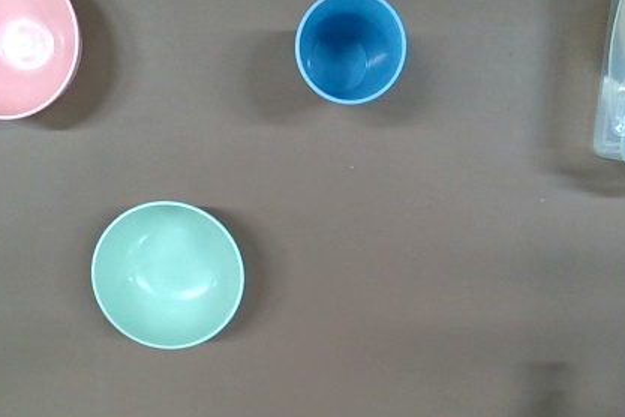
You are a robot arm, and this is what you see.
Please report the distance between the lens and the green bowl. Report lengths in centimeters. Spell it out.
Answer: Fifty-six centimetres.
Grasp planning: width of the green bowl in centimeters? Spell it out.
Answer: Thirteen centimetres.
